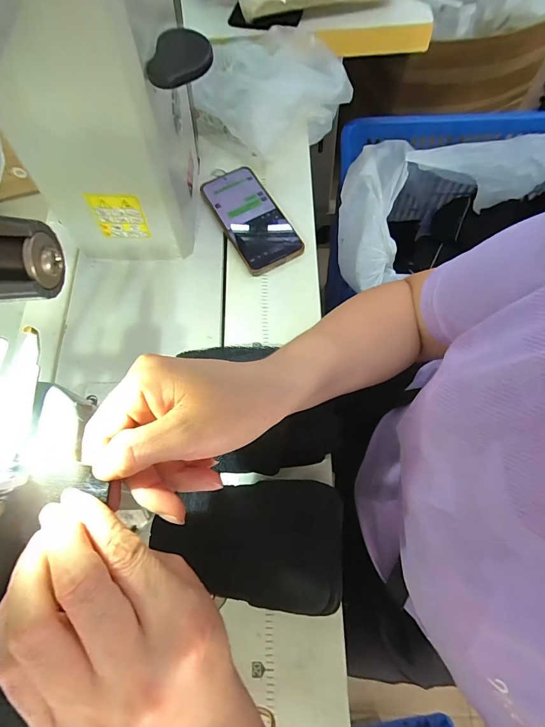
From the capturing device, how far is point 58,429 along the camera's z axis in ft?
0.65

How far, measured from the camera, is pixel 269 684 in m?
0.30

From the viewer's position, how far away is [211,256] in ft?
1.47

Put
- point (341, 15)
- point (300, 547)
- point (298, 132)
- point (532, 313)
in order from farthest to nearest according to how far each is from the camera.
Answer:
point (341, 15) > point (298, 132) > point (300, 547) > point (532, 313)

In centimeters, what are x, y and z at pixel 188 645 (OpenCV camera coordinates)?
(-3.3, 11.0, 14.0)

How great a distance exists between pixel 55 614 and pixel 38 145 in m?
0.33

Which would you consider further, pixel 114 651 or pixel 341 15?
pixel 341 15

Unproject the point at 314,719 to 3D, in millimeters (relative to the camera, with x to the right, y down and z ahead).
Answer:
(34, 290, 290)

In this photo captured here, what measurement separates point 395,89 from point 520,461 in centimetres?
107.2

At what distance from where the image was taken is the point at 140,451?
171 millimetres

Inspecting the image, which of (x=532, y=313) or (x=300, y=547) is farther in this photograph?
(x=300, y=547)

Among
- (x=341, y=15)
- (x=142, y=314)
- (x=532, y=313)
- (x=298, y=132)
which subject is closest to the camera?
(x=532, y=313)

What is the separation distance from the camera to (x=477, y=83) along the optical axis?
3.052ft

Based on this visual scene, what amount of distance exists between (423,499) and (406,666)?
328 mm

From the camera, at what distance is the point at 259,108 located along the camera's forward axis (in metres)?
0.43

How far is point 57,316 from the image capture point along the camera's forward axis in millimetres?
400

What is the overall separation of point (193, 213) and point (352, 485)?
15.92 inches

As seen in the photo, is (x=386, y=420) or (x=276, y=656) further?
(x=386, y=420)

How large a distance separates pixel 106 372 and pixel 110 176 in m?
0.19

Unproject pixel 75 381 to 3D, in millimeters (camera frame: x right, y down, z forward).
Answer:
(-209, 19, 378)

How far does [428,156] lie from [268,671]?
0.79 meters

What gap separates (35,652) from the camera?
127 millimetres

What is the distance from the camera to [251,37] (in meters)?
0.52
